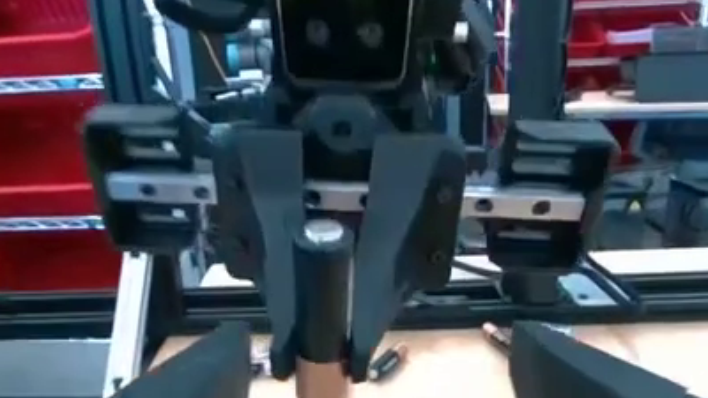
(1) How far from the camera would you say the point at <34, 57> is?
A) 2.61 m
B) 1.23 m
C) 0.28 m
D) 0.58 m
Solution: B
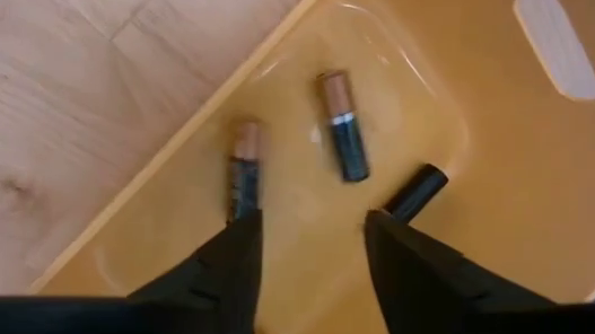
(2) How far from the camera would you say the point at <94, 140> is?
A) 0.14 m
B) 0.04 m
C) 0.07 m
D) 0.02 m
Solution: A
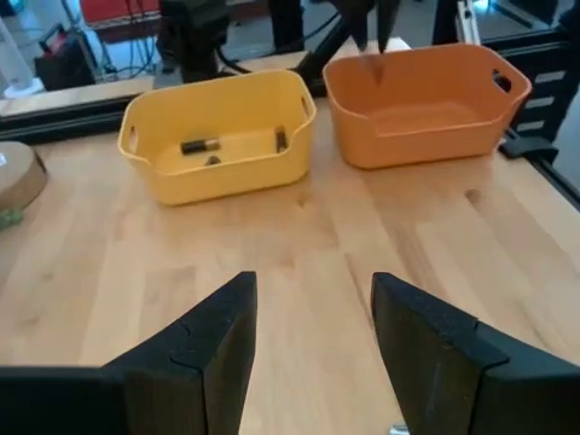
(3) How far from the camera would you say the point at <264, 366> is?
A) 0.64 m
B) 0.30 m
Solution: B
